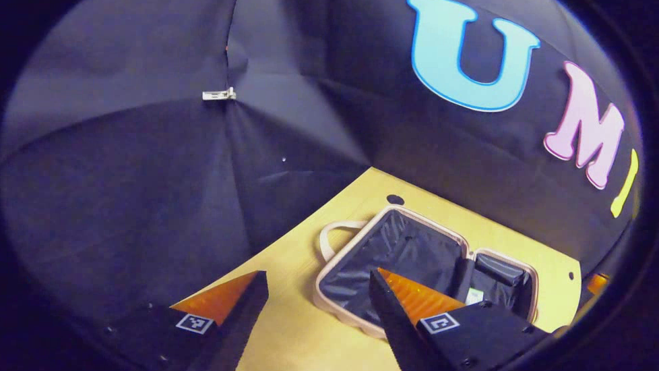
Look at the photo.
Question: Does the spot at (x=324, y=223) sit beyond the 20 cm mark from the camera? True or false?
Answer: True

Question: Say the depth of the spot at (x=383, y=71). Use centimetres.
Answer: 46.2

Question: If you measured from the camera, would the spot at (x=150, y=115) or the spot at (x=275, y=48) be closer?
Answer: spot at (x=150, y=115)

